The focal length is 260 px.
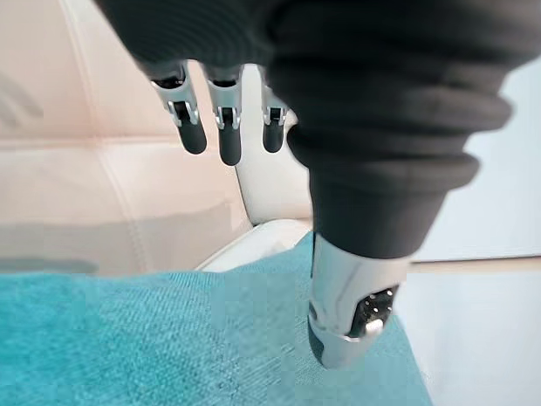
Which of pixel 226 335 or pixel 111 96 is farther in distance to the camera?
pixel 111 96

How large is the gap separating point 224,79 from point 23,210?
0.18m

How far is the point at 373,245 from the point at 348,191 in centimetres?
1.6

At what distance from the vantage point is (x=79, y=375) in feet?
0.27

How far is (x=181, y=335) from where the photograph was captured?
102mm

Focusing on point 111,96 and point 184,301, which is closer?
point 184,301

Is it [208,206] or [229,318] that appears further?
[208,206]

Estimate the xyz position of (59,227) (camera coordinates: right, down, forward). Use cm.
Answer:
(-16.7, 1.9, 21.3)

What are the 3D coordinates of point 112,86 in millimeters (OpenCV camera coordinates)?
(-163, -119, 279)

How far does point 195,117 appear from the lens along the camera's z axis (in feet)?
0.51

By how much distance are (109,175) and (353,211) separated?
0.27m

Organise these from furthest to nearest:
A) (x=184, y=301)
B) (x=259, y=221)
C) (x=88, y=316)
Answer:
(x=259, y=221), (x=184, y=301), (x=88, y=316)

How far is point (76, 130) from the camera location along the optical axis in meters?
0.24

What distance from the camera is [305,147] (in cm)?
6.2

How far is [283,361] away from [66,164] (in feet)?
0.76

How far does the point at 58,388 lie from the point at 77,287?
0.107 feet

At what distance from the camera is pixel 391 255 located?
65 millimetres

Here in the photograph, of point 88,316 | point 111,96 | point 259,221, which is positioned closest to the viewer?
point 88,316

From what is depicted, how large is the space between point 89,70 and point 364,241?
30.7cm

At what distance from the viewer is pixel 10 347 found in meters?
0.07

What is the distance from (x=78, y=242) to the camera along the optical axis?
22.4cm

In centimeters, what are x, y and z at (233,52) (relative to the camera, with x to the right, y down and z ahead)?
(-0.9, -3.9, 7.0)

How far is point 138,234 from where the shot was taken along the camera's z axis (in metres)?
0.28
